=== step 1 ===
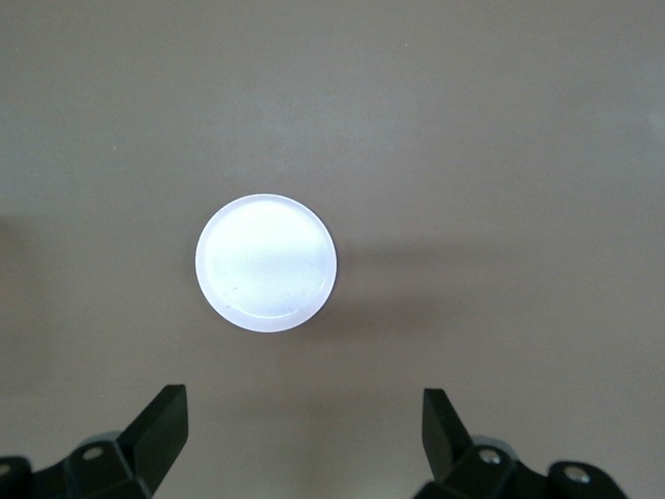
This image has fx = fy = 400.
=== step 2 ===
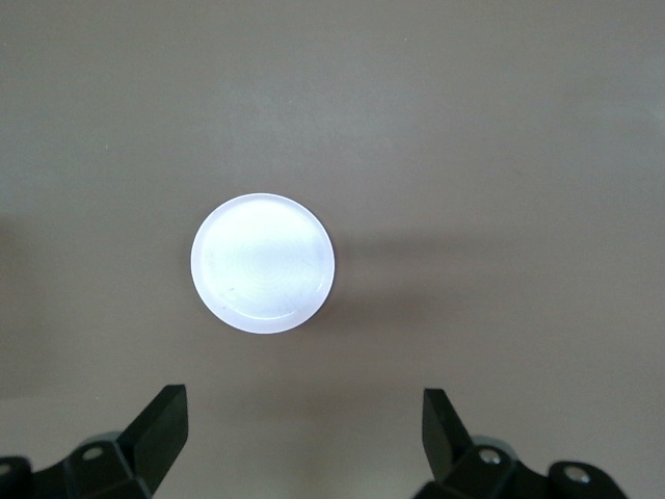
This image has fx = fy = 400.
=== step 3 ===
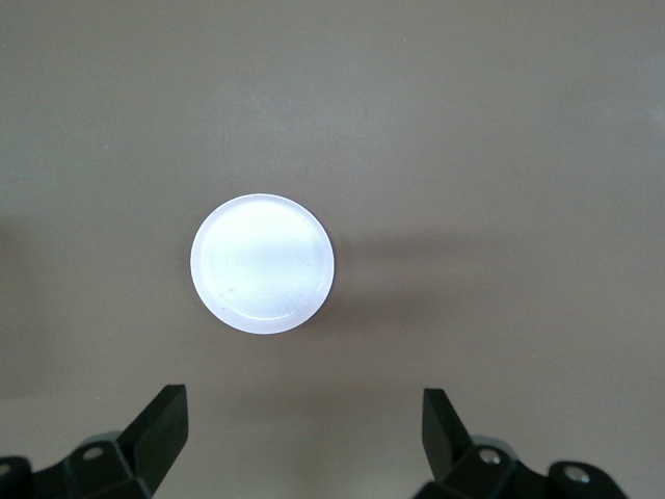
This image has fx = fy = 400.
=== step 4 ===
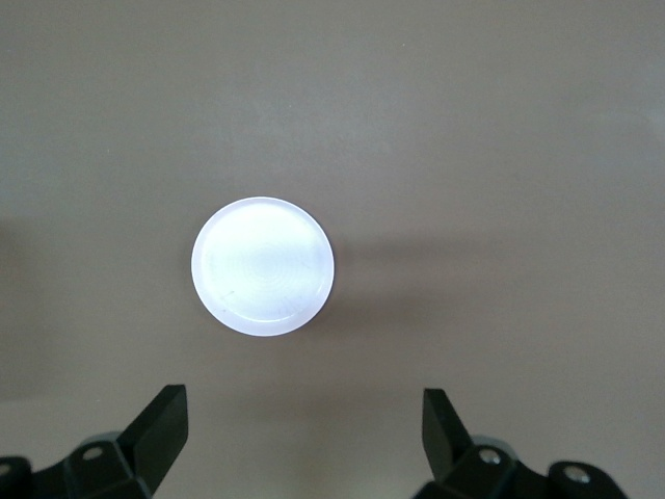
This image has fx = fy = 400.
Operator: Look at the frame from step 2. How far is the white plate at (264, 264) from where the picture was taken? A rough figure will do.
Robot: About 531mm.
